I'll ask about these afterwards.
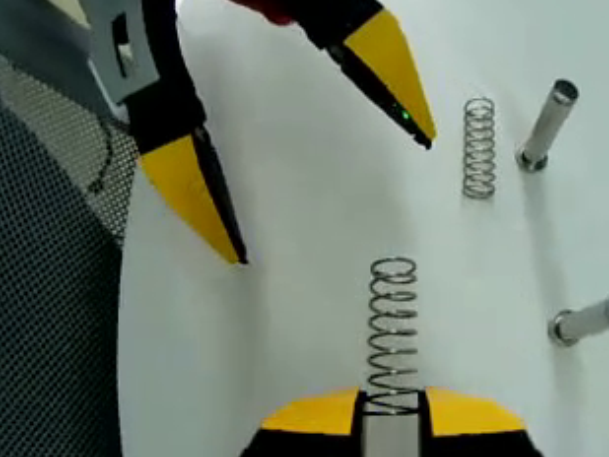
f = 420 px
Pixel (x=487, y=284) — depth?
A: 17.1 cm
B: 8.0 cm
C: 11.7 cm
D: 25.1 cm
A
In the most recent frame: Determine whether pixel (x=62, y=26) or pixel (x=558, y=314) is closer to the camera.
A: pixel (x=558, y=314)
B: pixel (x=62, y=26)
A
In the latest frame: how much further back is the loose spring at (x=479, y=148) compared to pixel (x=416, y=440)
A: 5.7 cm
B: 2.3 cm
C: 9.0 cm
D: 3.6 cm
D
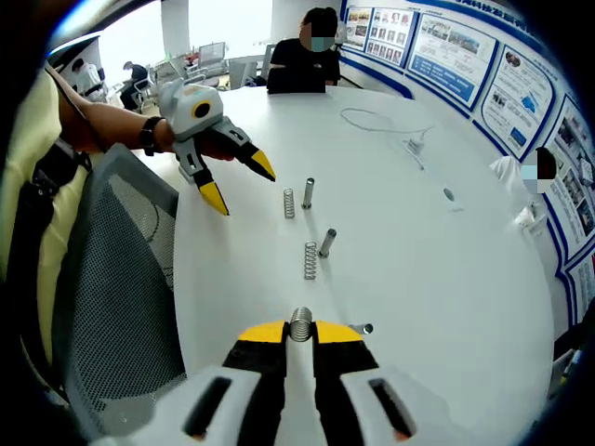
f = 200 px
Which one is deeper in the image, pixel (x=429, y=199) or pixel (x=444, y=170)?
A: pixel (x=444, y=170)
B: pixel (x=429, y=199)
A
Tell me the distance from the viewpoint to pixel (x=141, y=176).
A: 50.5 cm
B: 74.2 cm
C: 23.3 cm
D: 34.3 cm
C
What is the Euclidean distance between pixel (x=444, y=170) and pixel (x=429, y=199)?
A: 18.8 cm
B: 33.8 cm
A
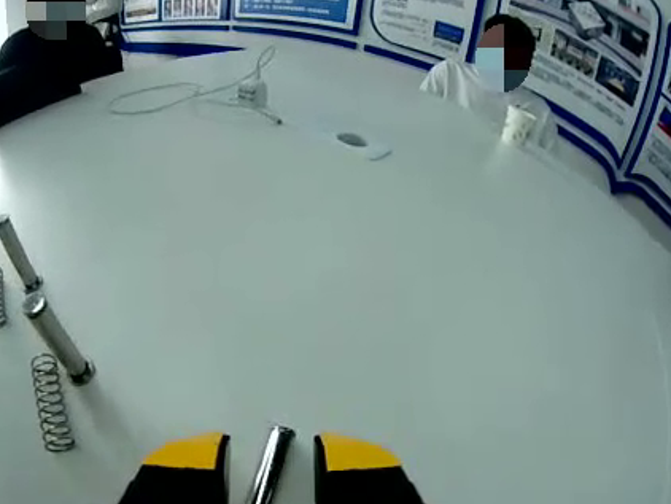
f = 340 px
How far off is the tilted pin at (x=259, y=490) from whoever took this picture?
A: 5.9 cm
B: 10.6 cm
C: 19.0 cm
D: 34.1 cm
B
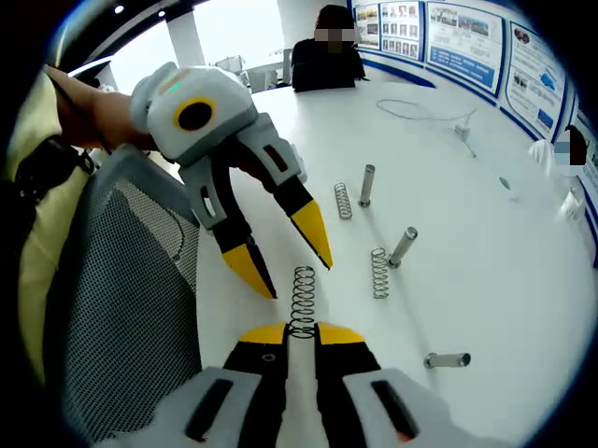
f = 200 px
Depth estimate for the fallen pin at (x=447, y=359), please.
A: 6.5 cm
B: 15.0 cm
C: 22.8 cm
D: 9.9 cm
D
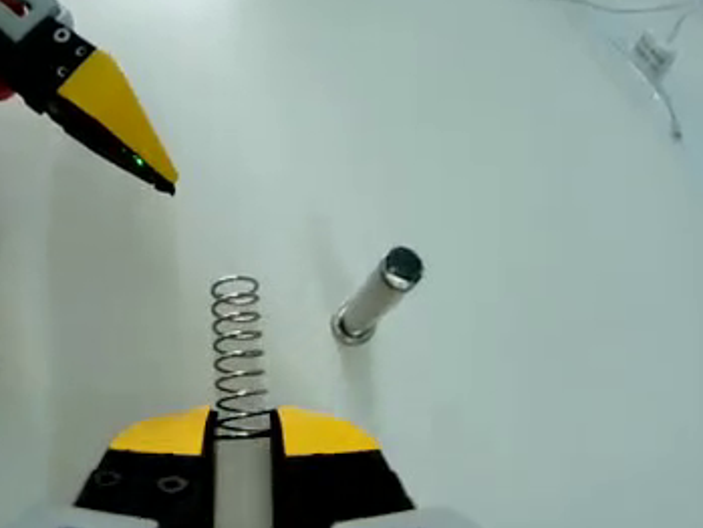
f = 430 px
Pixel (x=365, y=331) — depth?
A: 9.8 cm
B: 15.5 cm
B
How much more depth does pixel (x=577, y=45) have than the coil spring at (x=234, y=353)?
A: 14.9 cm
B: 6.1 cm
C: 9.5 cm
A
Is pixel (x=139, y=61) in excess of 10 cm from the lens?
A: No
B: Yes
B
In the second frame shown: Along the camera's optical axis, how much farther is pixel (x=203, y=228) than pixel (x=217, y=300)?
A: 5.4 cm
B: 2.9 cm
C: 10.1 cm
A
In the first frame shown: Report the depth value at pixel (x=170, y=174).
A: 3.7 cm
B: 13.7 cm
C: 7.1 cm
B
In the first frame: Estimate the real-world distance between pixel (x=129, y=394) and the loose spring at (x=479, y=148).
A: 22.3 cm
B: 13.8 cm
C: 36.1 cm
A
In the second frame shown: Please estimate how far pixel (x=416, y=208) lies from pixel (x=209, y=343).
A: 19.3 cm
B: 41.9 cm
B
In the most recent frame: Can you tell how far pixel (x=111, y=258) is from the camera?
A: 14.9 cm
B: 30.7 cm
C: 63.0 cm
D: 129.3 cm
A
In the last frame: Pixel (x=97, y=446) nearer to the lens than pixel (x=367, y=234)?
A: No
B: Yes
B
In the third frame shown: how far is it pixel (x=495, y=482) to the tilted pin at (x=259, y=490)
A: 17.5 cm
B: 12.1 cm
B
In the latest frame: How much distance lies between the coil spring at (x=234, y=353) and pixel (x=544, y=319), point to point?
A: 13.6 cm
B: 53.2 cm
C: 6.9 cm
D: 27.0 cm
A
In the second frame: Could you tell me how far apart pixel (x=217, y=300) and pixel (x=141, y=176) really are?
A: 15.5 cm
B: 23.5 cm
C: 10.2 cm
B
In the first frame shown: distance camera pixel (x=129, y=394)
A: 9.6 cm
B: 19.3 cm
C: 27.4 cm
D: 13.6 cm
B
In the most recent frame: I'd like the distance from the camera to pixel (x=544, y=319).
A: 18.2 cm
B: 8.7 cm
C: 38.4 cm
A
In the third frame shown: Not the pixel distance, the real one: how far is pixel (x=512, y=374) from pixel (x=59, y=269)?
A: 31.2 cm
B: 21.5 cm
A
